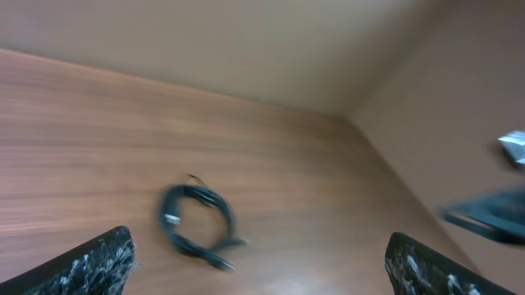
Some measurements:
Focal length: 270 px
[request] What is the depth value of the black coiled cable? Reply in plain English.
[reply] Roughly 403 mm from the viewpoint.
